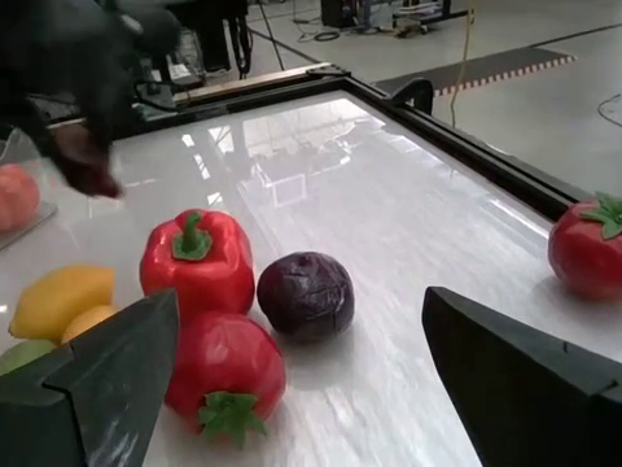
[request] Should a person facing the camera turn right to look at the red pepper at [196, 260]?
[reply] yes
[request] Suppose the planner flips the frame vertically. Which side, left or right, holds the red pepper at [196, 260]?
[reply] left
